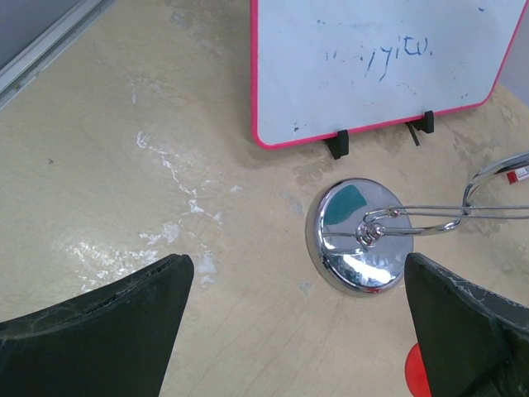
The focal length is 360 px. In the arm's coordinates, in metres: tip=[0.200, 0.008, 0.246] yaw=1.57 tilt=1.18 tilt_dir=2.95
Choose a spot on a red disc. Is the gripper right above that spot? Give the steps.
Red disc: at (416, 374)
Where the gripper would land: (203, 291)
Gap right in the picture ≈ 0.261 m
Gap up in the picture ≈ -0.091 m
Picture right, in the arm's axes = (cos(yaw), sin(yaw)) = (cos(1.57), sin(1.57)) = (0.001, 1.000)
Picture up, in the arm's axes = (-sin(yaw), cos(yaw)) = (-1.000, 0.001)
Move = gap right * picture right + gap up * picture up = 0.261 * (0.001, 1.000) + (-0.091) * (-1.000, 0.001) = (0.091, 0.261) m
Goal = tip + move = (0.200, 0.008) + (0.091, 0.261) = (0.291, 0.269) m
Length of the move = sqrt(0.091^2 + 0.261^2) = 0.276 m
Lined up (within 0.02 m)? 0.276 >= 0.02, so no
